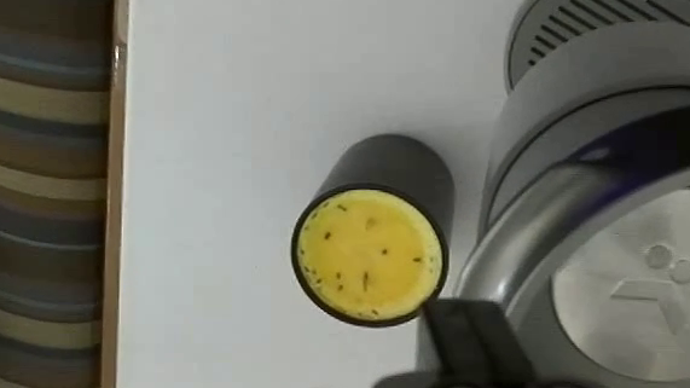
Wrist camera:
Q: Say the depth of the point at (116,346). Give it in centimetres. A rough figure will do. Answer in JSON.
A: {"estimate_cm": 69}
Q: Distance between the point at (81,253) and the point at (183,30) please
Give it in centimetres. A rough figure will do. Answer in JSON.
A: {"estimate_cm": 24}
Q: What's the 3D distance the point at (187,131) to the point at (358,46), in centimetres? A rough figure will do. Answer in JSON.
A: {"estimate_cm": 13}
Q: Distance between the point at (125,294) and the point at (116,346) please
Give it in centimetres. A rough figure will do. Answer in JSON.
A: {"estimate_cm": 5}
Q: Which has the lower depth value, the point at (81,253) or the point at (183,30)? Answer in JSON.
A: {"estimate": "point at (183,30)"}
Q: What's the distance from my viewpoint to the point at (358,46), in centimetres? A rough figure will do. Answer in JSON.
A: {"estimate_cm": 57}
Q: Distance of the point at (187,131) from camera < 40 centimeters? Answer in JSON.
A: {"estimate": false}
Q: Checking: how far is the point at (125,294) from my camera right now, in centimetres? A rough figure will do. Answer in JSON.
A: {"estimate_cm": 67}
